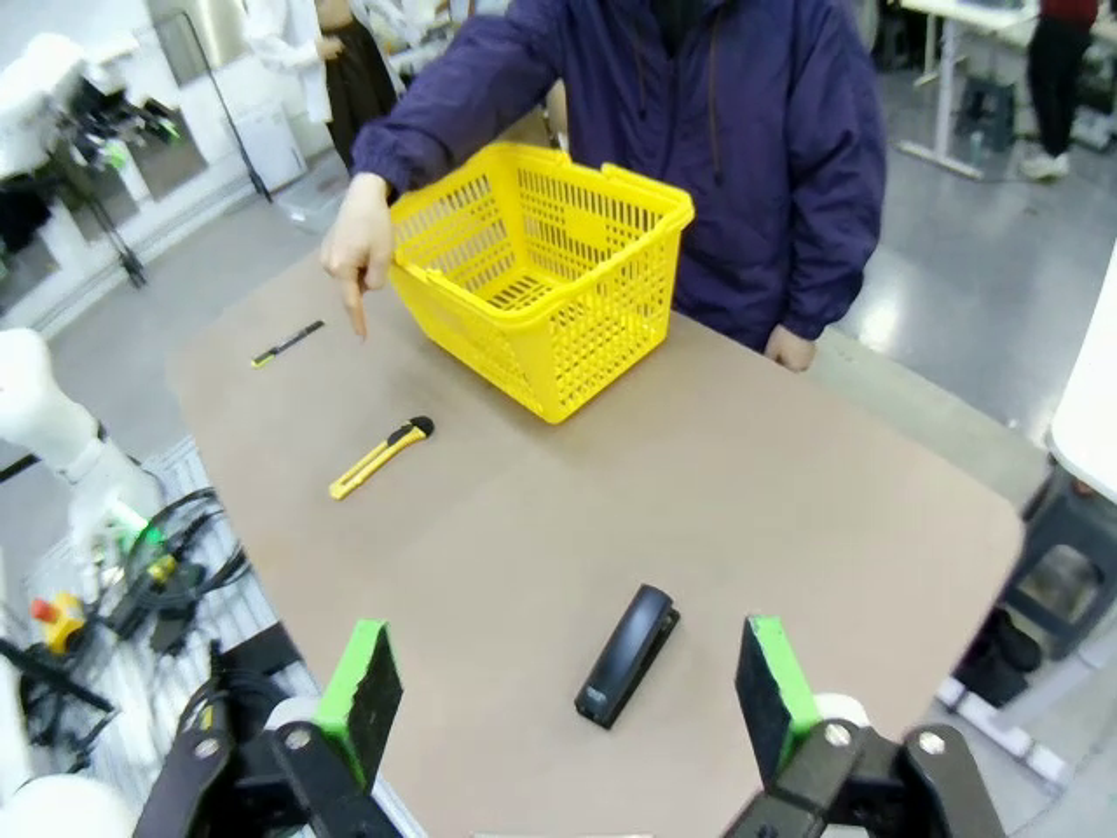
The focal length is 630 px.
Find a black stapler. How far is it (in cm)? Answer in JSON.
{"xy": [641, 632], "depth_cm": 47.5}
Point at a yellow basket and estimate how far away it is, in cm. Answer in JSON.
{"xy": [536, 261], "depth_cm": 89.2}
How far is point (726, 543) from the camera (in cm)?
56.9
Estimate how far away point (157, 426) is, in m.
2.368
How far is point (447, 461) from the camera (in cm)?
70.1
